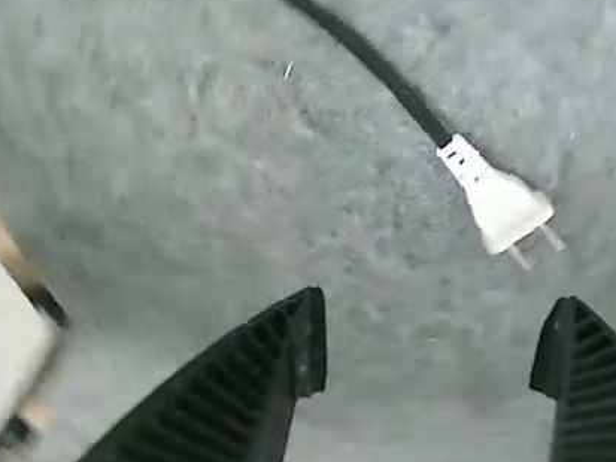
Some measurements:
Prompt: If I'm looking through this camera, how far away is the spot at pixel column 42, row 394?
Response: About 26.9 cm.

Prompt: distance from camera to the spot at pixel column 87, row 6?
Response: 20.1 cm or so.

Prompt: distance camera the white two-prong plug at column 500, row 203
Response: Maybe 21.5 cm.

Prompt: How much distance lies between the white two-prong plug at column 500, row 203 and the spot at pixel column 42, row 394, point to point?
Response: Just about 18.4 cm.

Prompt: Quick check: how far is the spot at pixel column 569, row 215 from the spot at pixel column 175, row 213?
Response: They're about 13.0 cm apart.

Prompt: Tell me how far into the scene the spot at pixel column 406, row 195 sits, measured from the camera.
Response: It's roughly 21.8 cm from the lens.

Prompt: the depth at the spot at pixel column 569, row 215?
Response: I'd estimate 21.5 cm.

